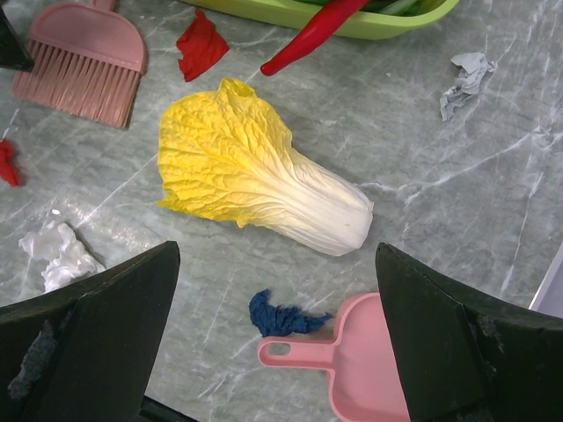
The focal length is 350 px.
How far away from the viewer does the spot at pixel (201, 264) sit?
Close to 37.2 centimetres.
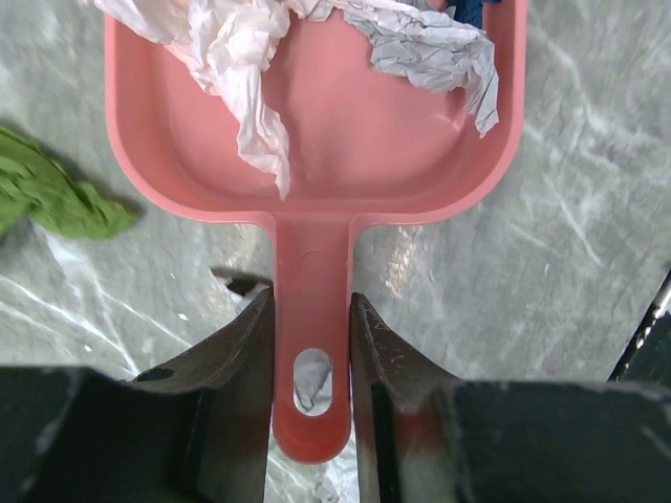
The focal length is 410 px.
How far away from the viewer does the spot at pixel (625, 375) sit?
Close to 19.8 centimetres.
